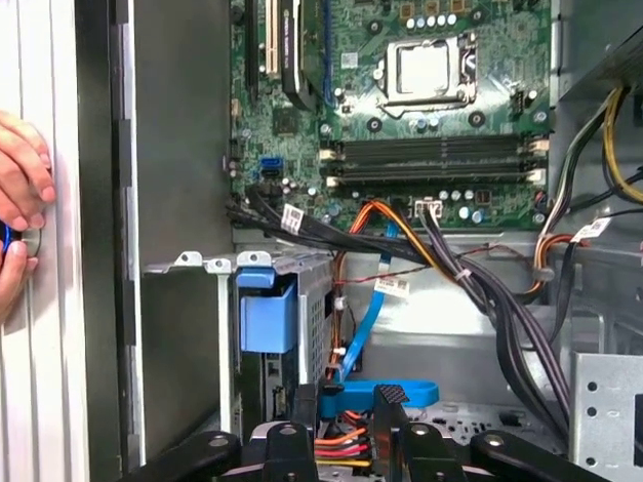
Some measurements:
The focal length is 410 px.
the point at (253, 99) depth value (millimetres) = 334
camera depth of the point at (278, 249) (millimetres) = 346
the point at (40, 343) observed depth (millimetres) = 418
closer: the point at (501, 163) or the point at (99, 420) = point at (99, 420)
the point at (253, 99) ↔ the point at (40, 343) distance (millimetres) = 336
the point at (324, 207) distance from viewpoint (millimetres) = 327
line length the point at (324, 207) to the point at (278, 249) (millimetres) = 55
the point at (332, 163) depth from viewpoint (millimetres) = 320
